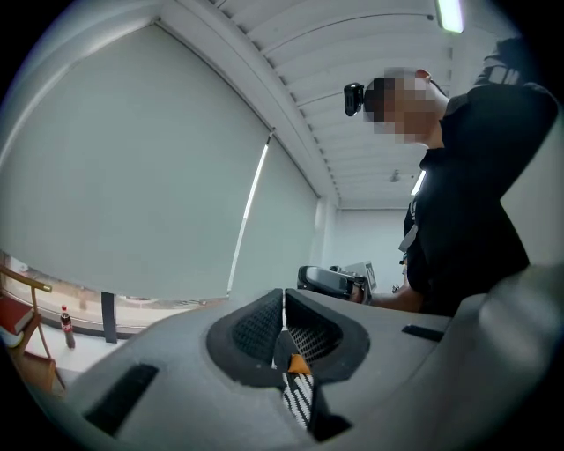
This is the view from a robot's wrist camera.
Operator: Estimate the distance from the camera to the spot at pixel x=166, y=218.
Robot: 2.1 ft
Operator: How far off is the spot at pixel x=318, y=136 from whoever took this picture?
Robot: 5.6 ft
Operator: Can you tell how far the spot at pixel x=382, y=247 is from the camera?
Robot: 8.5 ft
